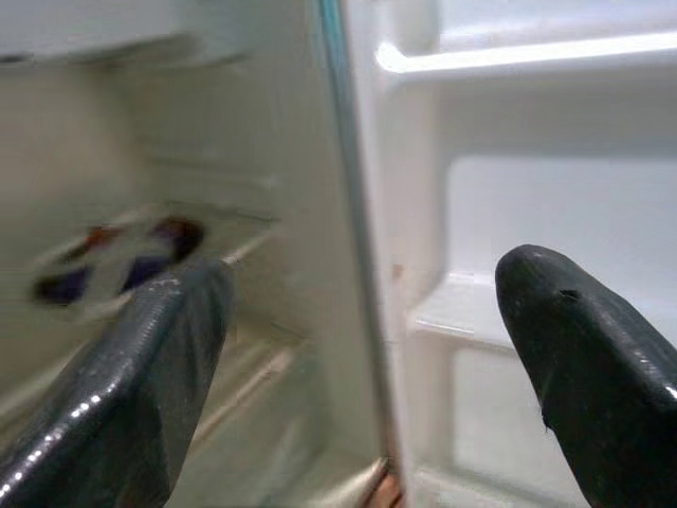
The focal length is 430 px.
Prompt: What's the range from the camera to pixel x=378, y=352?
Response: Close to 52.3 cm.

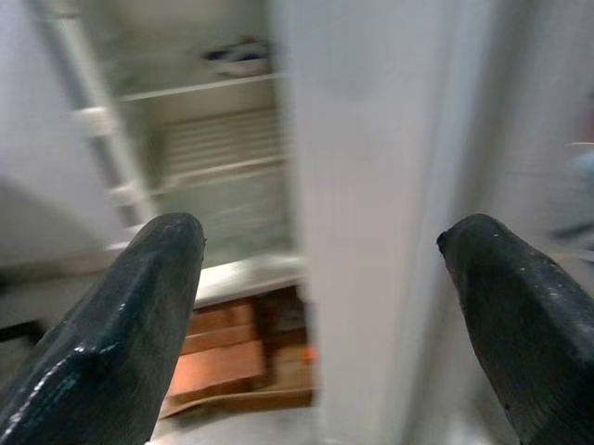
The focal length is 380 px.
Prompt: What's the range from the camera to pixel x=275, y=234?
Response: Close to 86.6 cm.

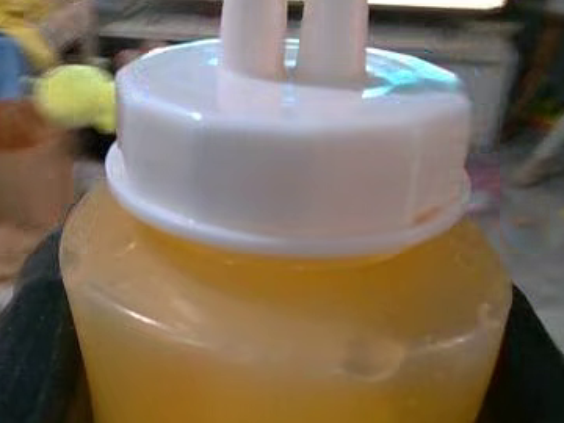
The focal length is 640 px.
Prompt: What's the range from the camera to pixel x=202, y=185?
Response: Close to 5.5 cm.

